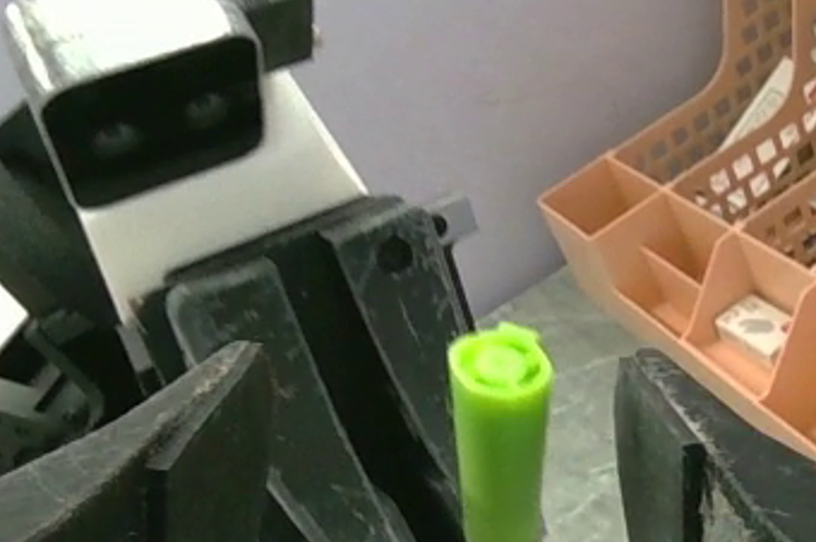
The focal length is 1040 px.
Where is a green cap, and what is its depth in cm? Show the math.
Position in the image: (498, 353)
Endpoints: (456, 447), (547, 440)
Apparent size = sqrt((547 - 456)**2 + (447 - 440)**2) = 91 px
Real size ~ 1.1 cm
Distance = focal length * real size / apparent size = 1040 * 1.1 / 91 = 12.6 cm
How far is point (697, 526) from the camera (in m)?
0.094
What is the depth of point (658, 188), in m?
0.703
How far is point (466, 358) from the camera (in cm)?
12.2
